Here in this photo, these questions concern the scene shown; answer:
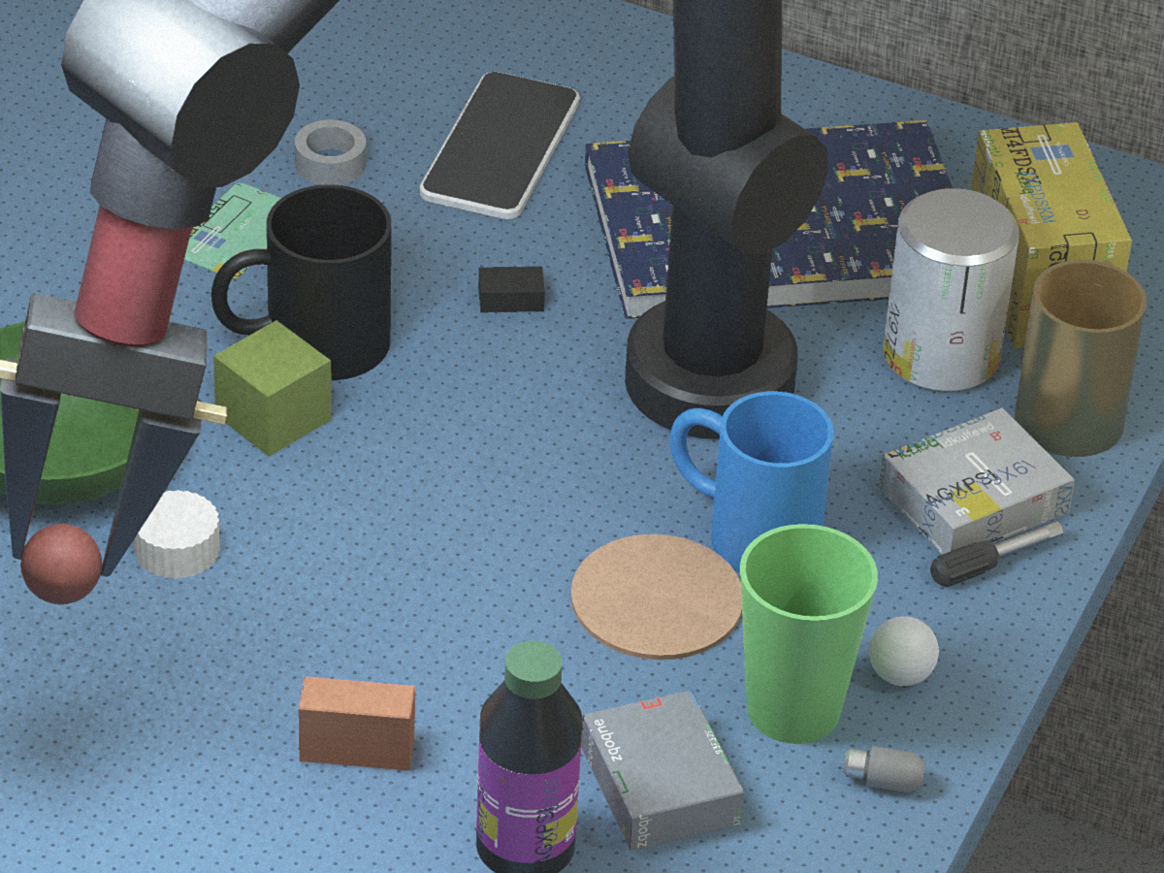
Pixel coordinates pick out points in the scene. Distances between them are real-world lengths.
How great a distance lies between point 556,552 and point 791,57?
0.527 meters

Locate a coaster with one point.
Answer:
(657, 597)

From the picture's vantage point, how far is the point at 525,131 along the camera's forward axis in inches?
100.08

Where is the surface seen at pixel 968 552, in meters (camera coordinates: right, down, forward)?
(0.228, 0.068, 2.241)

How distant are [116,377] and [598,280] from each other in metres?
0.567

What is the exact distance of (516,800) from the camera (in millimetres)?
2018

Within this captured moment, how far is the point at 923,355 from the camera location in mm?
2353

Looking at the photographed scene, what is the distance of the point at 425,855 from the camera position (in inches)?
81.55

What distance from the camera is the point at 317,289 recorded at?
2310 millimetres

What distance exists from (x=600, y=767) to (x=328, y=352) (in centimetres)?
37.6

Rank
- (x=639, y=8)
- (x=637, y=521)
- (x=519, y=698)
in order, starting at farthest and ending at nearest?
(x=639, y=8)
(x=637, y=521)
(x=519, y=698)

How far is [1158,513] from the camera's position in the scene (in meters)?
2.856

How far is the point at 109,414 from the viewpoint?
2.315 m

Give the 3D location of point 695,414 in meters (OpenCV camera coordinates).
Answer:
(0.067, -0.013, 2.234)

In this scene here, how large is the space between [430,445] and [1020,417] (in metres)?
0.365

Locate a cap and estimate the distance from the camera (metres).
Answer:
(178,536), 2.215 metres

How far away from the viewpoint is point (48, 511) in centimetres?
226.1

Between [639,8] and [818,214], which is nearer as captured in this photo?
[818,214]

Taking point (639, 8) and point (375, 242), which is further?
point (639, 8)
